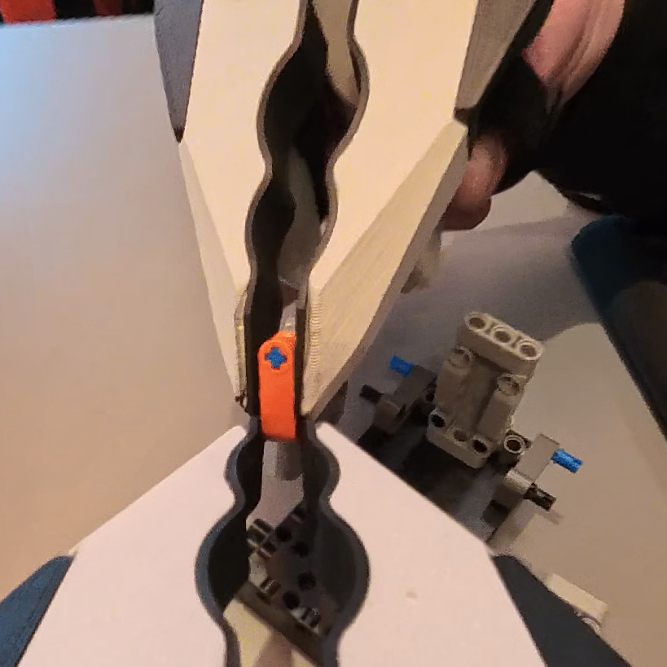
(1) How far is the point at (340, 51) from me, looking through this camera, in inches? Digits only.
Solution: 7.2
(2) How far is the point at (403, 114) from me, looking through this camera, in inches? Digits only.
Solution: 5.8
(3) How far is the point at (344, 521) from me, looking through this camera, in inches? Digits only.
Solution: 3.8
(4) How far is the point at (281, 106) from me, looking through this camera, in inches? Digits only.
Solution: 6.5
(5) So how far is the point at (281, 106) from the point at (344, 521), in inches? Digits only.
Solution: 4.1
